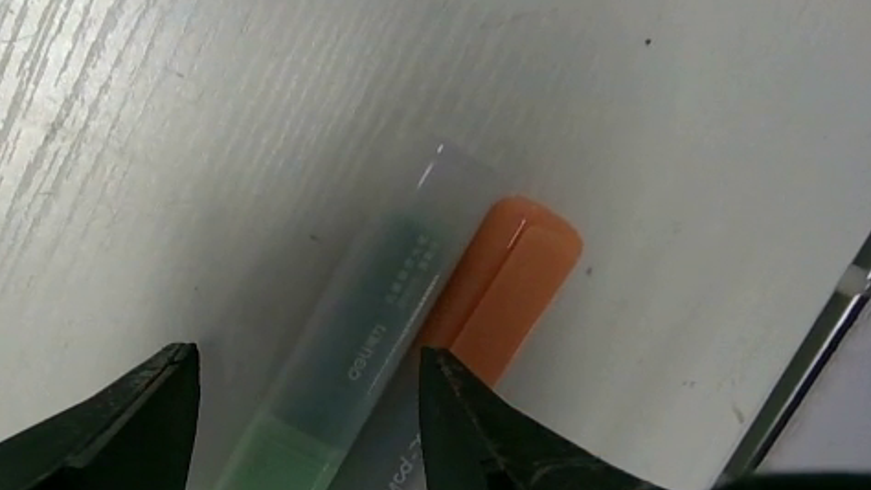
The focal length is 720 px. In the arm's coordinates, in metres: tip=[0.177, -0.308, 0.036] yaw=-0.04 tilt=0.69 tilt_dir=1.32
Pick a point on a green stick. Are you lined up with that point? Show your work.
Green stick: pixel (318, 432)
Going straight down, the gripper lands at: (293, 331)
Offset right in the picture ≈ 0.005 m
Offset up in the picture ≈ -0.025 m
Picture right, in the arm's axes = (cos(yaw), sin(yaw)) = (cos(-0.04), sin(-0.04)) = (0.999, -0.040)
Picture up, in the arm's axes = (-sin(yaw), cos(yaw)) = (0.040, 0.999)
Move = offset right * picture right + offset up * picture up = 0.005 * (0.999, -0.040) + (-0.025) * (0.040, 0.999) = (0.004, -0.025) m
New position = tip + move = (0.177, -0.308) + (0.004, -0.025) = (0.181, -0.333) m
Length of the move = sqrt(0.004^2 + (-0.025)^2) = 0.025 m
Lined up (within 0.02 m)? 0.025 >= 0.02, so no
